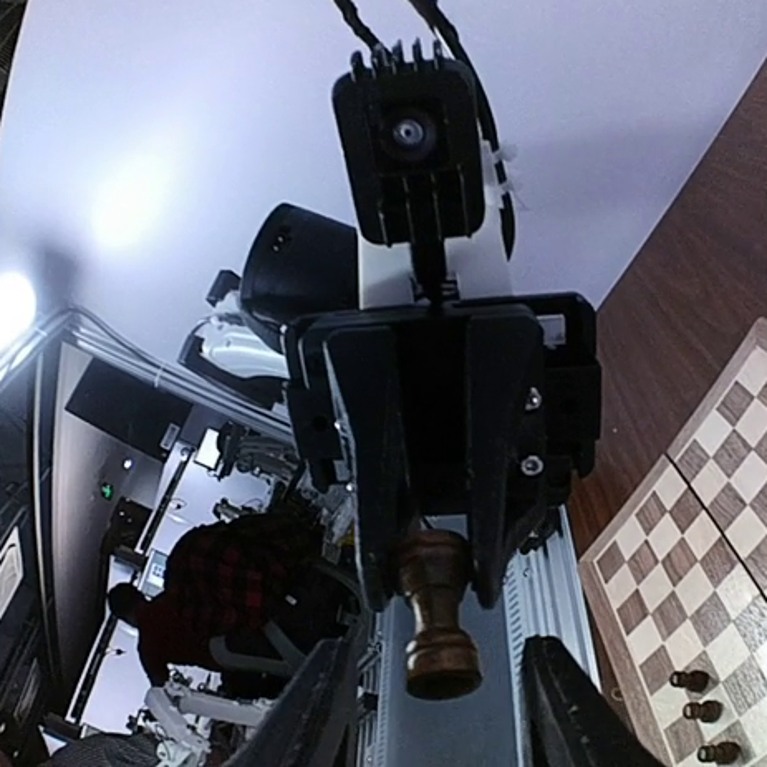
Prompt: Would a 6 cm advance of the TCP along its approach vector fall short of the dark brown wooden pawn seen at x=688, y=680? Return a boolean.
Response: true

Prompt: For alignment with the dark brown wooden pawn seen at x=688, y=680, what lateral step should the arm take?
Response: 17.1 cm to the right

